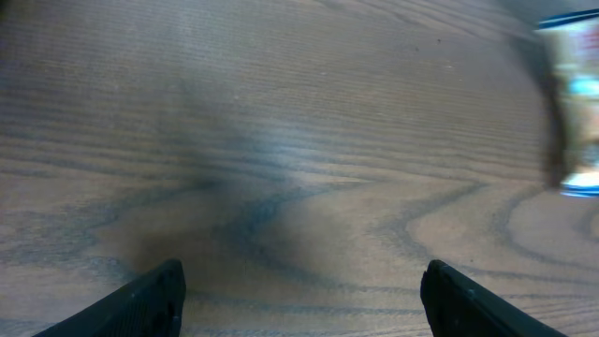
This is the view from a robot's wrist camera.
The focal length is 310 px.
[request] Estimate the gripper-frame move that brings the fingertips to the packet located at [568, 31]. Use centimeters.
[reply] 28.4cm right, 6.3cm up and 28.3cm forward
